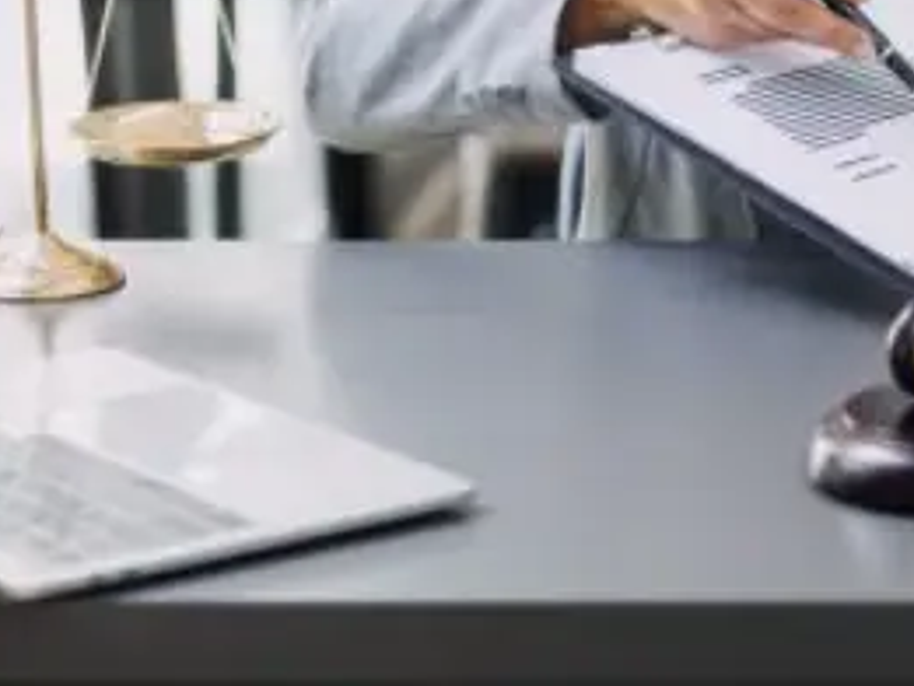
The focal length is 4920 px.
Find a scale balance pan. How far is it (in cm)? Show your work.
Pixel: (176, 131)
Endpoints: (75, 134), (278, 127)
Apparent size = √((278 - 75)² + (134 - 127)²) = 203 px
Real size ≈ 8.6 cm
Depth = focal length · real size / apparent size = 4920 · 8.6 / 203 = 208.4 cm
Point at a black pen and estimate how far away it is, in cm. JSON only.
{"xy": [831, 1], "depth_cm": 204.3}
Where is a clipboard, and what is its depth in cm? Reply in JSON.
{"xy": [852, 243], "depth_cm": 193.4}
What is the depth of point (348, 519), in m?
1.703
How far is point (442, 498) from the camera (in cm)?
172.0
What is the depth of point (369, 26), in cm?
218.9
